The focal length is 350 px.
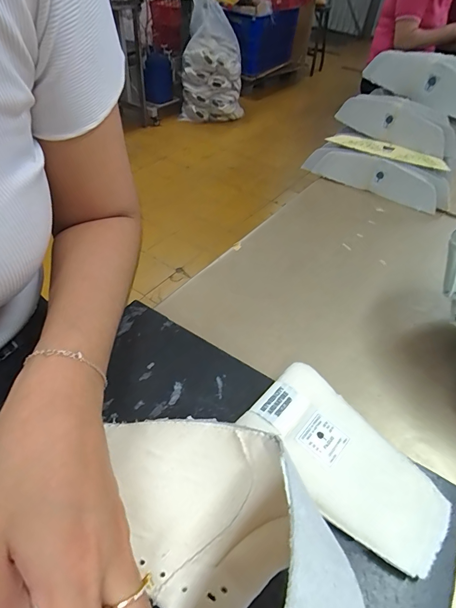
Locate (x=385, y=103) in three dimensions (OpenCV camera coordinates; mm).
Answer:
(252, -322, 565)

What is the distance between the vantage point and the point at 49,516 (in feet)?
0.48

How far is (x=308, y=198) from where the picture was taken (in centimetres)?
56.9

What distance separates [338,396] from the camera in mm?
273

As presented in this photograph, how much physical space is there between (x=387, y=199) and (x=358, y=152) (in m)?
0.09

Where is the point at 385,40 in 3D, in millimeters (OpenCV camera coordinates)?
(659, -1104, 1475)

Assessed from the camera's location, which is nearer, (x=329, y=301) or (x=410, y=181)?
(x=329, y=301)

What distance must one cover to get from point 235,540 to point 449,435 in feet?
0.67

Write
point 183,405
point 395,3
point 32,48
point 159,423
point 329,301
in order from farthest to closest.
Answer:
point 395,3 > point 329,301 > point 183,405 > point 159,423 > point 32,48

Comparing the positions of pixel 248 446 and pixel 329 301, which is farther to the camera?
pixel 329 301

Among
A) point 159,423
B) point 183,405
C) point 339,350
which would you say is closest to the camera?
point 159,423

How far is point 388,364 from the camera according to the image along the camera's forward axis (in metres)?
0.35

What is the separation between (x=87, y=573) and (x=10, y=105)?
0.747ft

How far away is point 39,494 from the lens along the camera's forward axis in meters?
0.15

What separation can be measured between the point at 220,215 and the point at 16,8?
74.93 inches

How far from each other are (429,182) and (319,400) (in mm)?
436

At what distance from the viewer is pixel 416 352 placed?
1.178 feet

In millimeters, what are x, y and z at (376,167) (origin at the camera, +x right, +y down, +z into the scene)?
(232, -214, 551)

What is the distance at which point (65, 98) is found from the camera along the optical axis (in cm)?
21.7

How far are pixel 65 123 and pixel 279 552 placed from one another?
28.4 centimetres

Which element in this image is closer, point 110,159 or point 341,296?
point 110,159

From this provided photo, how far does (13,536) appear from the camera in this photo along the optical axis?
142 mm

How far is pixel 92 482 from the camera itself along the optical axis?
0.17 m
